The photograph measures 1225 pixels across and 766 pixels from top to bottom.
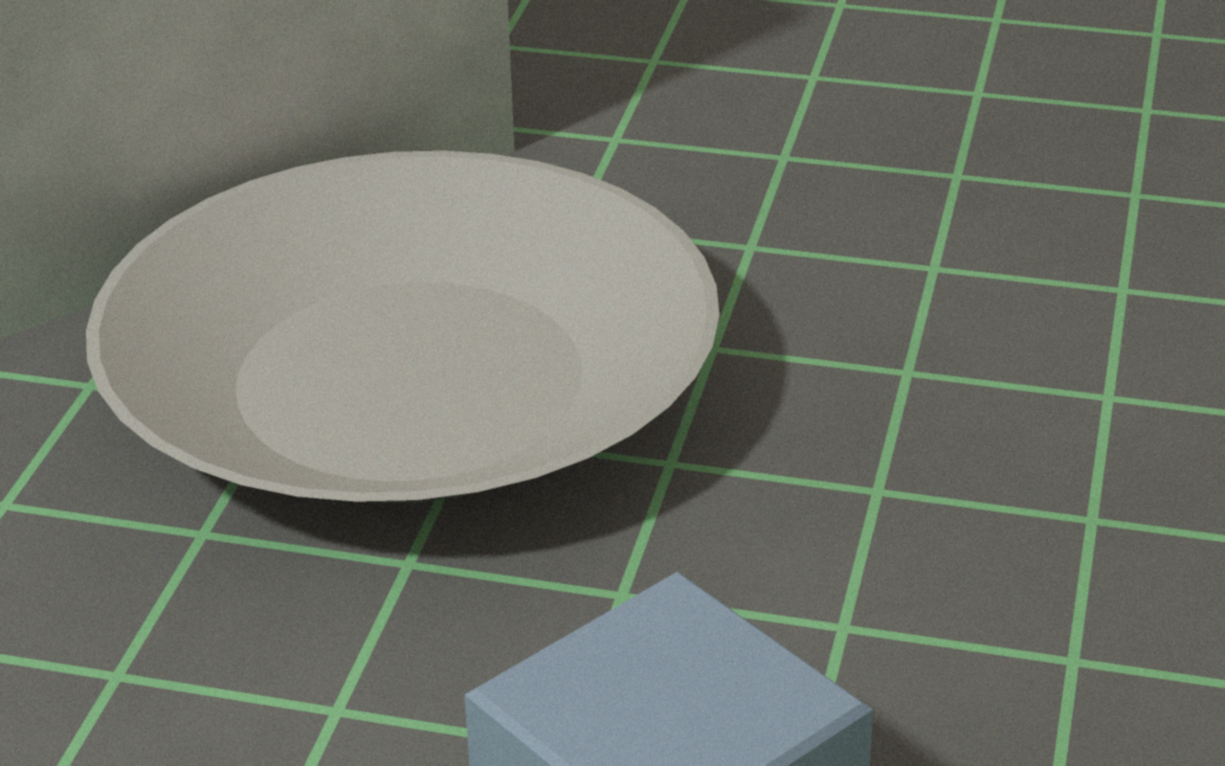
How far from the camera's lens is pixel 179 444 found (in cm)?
54.0

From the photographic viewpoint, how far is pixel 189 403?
0.572 meters

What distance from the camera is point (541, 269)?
62.1 centimetres

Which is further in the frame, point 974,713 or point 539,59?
point 539,59

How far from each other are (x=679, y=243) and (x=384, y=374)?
80mm

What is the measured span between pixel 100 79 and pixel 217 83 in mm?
33

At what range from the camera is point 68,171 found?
0.603 m

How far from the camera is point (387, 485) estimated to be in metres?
0.550

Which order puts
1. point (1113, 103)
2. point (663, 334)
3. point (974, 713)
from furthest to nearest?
point (1113, 103) → point (663, 334) → point (974, 713)

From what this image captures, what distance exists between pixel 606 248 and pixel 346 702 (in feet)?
0.523

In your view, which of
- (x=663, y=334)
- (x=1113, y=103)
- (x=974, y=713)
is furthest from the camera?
(x=1113, y=103)

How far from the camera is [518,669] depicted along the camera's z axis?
17.09 inches

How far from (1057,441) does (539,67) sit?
0.229 metres

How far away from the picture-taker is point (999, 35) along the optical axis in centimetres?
74.1

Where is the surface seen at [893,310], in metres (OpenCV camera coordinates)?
(0.071, -0.018, 0.619)

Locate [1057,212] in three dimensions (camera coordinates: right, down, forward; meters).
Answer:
(0.120, -0.046, 0.657)

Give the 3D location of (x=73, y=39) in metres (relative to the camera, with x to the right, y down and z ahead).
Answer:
(-0.130, -0.083, 0.587)

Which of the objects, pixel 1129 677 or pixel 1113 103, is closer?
pixel 1129 677

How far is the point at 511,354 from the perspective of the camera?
0.598 meters

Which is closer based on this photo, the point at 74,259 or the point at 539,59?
the point at 74,259

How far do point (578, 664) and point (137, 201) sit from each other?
0.238 meters

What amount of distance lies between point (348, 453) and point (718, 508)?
0.286 ft

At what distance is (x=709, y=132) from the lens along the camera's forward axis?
695mm
